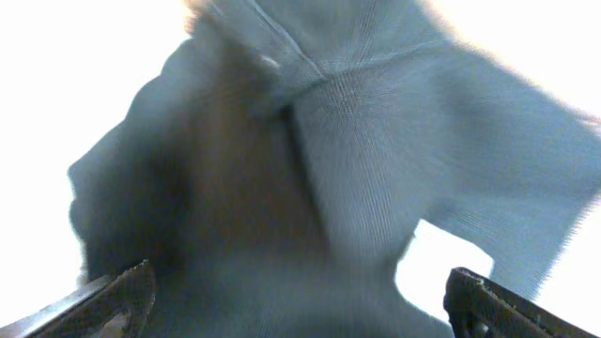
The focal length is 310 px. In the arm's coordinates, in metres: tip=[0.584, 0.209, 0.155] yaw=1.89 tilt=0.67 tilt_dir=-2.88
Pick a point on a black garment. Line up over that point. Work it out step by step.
Black garment: at (320, 130)
Going straight down, the gripper lands at: (290, 256)
Gap right in the picture ≈ 0.021 m
Gap up in the picture ≈ 0.093 m
Picture right, in the arm's axes = (cos(yaw), sin(yaw)) = (cos(1.89), sin(1.89)) = (-0.314, 0.949)
Picture up, in the arm's axes = (-sin(yaw), cos(yaw)) = (-0.949, -0.314)
Move = gap right × picture right + gap up × picture up = 0.021 × (-0.314, 0.949) + 0.093 × (-0.949, -0.314) = (-0.095, -0.009) m
New position = tip + move = (0.584, 0.209) + (-0.095, -0.009) = (0.489, 0.200) m
Length of the move = √((-0.095)² + (-0.009)²) = 0.095 m
Lined up to begin with (within 0.02 m)? 0.095 ≥ 0.02, so no
